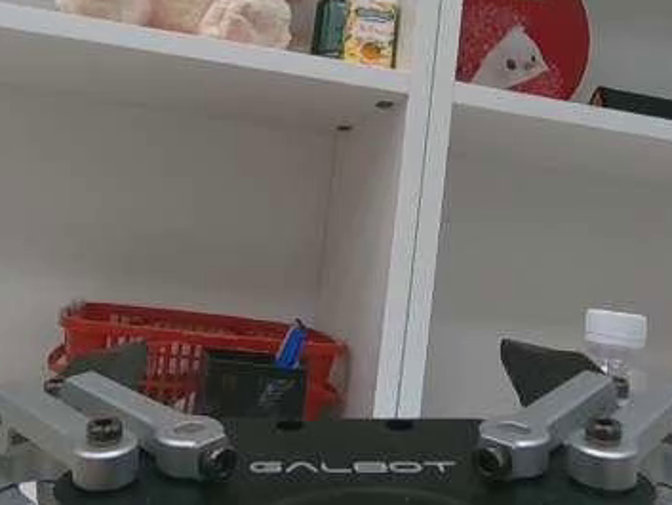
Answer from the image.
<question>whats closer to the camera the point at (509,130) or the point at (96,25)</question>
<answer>the point at (96,25)</answer>
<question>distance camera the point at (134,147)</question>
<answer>773 millimeters</answer>
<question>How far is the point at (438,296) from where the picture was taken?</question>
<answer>861 millimeters</answer>
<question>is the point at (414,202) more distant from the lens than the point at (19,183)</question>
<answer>no</answer>
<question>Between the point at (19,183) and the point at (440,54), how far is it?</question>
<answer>443 millimeters</answer>
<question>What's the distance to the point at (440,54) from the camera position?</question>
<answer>603 millimeters</answer>
